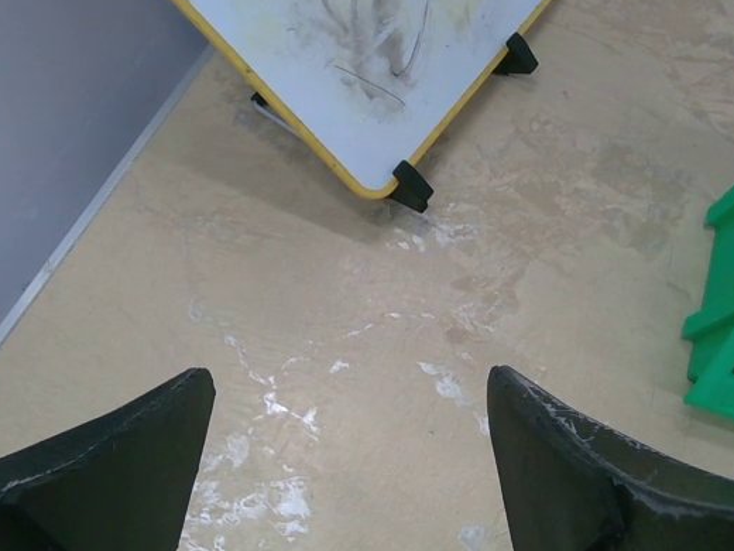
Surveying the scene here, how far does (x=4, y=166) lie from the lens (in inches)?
14.32

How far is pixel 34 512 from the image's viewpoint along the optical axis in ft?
0.227

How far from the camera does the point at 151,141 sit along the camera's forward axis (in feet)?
1.436

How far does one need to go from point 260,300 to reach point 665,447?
0.283 meters

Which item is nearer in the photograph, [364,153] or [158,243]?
[364,153]

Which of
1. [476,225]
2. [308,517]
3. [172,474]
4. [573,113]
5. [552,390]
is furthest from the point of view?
[573,113]

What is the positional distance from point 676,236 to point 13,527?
0.426 m

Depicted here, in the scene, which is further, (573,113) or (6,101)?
(573,113)

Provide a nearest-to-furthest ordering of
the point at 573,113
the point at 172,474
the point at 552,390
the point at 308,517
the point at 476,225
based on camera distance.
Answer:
1. the point at 172,474
2. the point at 308,517
3. the point at 552,390
4. the point at 476,225
5. the point at 573,113

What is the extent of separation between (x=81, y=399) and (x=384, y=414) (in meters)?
0.202

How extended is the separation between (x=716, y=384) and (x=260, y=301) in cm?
28.9

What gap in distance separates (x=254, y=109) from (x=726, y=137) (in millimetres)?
372

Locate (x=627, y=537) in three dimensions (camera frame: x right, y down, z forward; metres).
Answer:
(0.033, 0.033, 0.067)

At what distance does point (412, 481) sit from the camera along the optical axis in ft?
1.109

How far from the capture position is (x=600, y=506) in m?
0.075

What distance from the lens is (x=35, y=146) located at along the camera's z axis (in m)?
0.380

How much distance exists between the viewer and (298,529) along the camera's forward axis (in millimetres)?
330

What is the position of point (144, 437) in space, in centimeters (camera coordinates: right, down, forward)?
(-4.2, 3.0, 10.3)

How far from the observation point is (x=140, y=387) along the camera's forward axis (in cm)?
36.6

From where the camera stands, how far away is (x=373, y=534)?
0.328 metres

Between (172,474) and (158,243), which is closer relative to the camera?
(172,474)

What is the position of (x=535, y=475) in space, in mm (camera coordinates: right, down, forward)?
(32, 38, 103)
